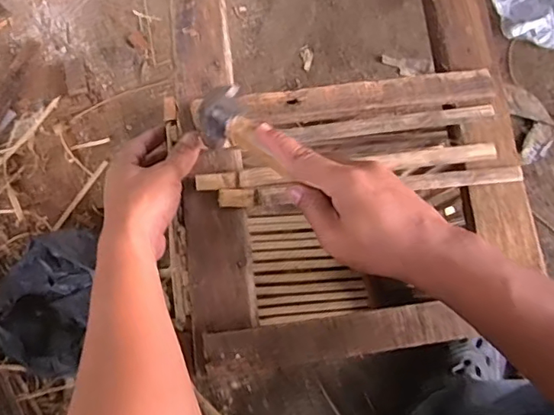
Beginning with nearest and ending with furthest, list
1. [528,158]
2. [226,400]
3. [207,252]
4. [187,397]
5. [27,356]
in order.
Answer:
[187,397], [207,252], [27,356], [226,400], [528,158]

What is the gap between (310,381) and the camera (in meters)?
0.789

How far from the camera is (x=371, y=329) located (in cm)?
44.2

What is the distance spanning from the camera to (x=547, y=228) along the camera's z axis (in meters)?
0.928

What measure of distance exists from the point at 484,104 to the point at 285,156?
0.796ft

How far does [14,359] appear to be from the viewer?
2.138 feet

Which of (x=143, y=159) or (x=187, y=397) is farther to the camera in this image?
(x=143, y=159)

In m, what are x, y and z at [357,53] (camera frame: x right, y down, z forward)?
(0.144, -0.286, 0.946)

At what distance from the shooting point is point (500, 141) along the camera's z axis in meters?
0.528

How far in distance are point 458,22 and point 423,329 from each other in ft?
1.009

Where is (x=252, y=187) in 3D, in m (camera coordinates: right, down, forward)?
(-0.024, -0.019, 0.464)

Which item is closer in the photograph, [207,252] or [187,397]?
[187,397]

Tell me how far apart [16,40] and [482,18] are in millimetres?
737

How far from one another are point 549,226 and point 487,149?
0.494 meters

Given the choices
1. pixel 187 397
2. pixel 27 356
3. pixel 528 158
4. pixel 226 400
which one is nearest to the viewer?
pixel 187 397

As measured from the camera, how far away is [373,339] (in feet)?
1.446

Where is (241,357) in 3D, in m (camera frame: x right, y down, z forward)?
(-0.030, 0.116, 0.411)

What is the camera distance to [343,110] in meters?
0.492

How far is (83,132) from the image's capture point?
2.673 feet

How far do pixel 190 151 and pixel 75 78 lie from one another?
49.6cm

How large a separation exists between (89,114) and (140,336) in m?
0.607

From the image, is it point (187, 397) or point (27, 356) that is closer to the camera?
point (187, 397)

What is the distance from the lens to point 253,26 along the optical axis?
930mm
